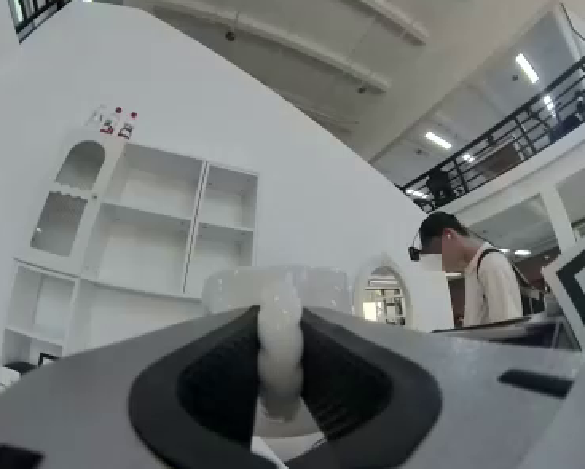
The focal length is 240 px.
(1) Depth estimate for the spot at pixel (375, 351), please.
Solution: 0.08 m.
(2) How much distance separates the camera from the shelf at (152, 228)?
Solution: 1.11 m.
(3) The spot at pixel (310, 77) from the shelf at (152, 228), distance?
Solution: 5.84 m.
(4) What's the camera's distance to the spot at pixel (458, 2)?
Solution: 3.32 m.
